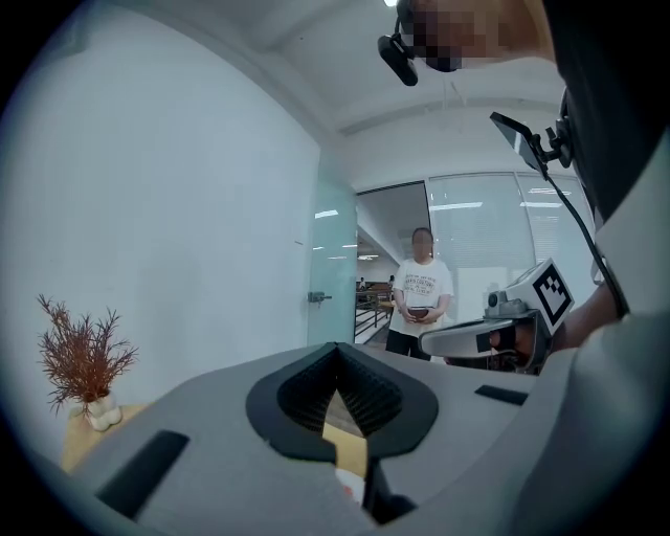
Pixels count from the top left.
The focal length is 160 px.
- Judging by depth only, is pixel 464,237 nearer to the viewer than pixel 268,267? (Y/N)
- N
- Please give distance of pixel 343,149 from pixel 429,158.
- The estimated distance from pixel 429,158 to pixel 343,149 is 135 centimetres.
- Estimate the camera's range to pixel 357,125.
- The depth of pixel 357,125 is 203 centimetres.
